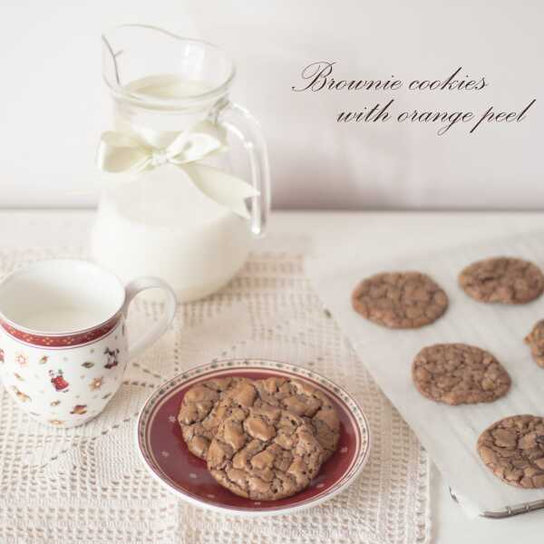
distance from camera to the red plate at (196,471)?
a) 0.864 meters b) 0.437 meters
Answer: a
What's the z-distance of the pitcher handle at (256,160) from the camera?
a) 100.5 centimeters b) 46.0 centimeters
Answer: a
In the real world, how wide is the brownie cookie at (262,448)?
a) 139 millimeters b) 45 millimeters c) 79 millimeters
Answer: c
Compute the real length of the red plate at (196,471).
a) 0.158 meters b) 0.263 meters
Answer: a
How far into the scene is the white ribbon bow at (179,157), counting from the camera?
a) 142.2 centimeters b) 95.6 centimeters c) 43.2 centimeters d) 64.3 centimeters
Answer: b
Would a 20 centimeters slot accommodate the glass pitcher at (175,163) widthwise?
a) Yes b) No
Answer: a
